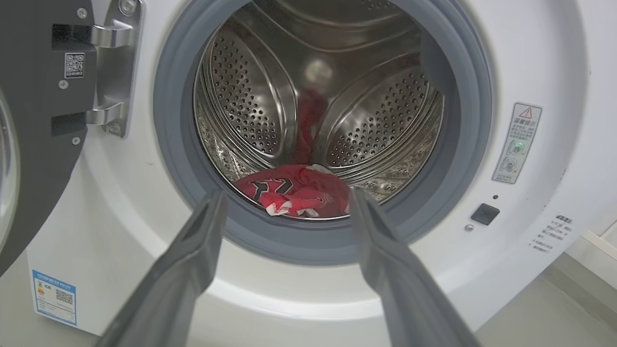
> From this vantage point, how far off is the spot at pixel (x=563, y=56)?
0.273 m
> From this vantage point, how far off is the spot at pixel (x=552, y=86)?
0.288 m
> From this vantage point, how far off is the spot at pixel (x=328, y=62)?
0.661 m
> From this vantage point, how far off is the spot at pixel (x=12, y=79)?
0.203 m
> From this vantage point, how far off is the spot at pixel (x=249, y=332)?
0.454 m
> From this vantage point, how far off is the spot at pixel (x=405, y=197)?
0.401 m
